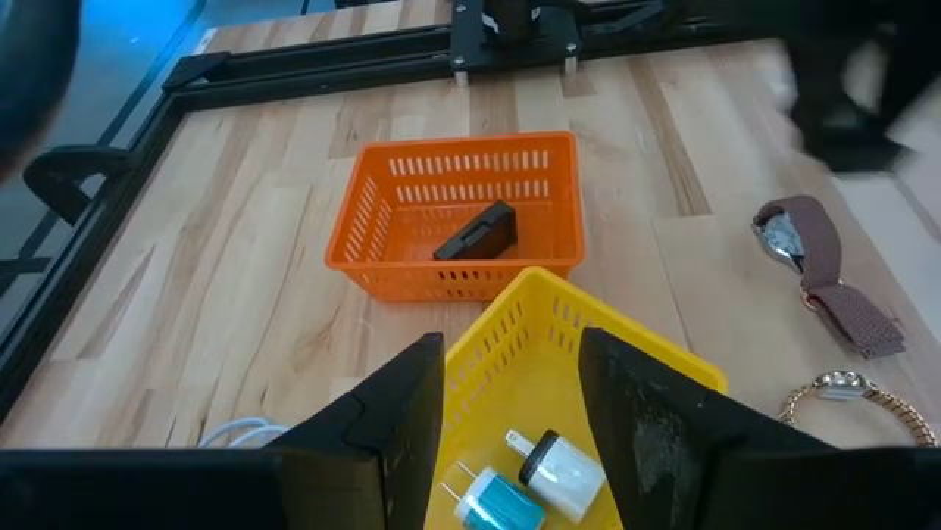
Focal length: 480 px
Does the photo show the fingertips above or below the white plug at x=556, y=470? Above.
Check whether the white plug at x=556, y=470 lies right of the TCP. Yes.
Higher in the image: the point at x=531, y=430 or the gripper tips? The gripper tips.
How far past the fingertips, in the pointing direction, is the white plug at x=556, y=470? 8.1 cm.
